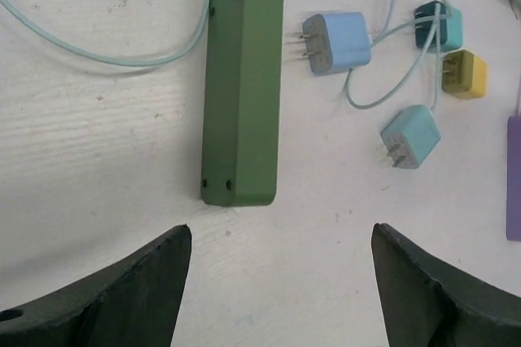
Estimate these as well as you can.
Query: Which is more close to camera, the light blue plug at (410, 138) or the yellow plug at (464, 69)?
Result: In the depth comparison of the light blue plug at (410, 138) and the yellow plug at (464, 69), the closer one is the light blue plug.
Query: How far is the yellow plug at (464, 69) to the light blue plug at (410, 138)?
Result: The light blue plug at (410, 138) lies at a distance from the yellow plug at (464, 69) of about 11.6 cm.
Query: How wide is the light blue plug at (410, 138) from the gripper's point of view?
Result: The true width of the light blue plug at (410, 138) is 5.0 cm.
